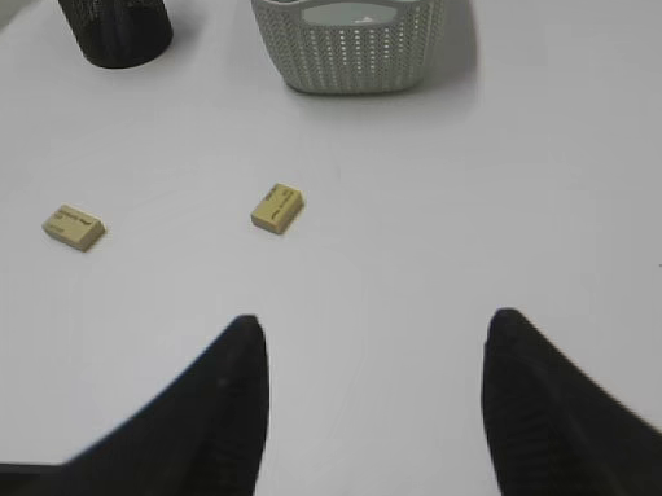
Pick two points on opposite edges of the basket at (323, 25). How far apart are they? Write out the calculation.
Actual span ≈ 13.1 cm
Opposite edges: (257, 18), (443, 18)
Span in the image = 443 − 257 = 186 px
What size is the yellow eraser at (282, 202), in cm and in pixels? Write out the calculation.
Actual span ≈ 3.3 cm
Opposite edges: (264, 228), (293, 189)
Span in the image = √((293 − 264)² + (228 − 189)²) = 49 px
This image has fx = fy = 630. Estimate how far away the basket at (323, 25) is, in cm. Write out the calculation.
Depth = focal length × actual span / span in the image = 630 × 13.1 / 186 = 44.4 cm
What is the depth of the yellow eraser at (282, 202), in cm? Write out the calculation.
Depth = focal length × actual span / span in the image = 630 × 3.3 / 49 = 42.4 cm
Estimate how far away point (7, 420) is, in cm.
34.5
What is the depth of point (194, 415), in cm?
8.4
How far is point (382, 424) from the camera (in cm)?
33.7
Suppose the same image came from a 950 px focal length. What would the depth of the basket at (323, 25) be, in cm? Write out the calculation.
Depth = focal length × actual span / span in the image = 950 × 13.1 / 186 = 66.9 cm
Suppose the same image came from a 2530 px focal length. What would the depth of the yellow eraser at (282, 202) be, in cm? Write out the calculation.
Depth = focal length × actual span / span in the image = 2530 × 3.3 / 49 = 170.4 cm
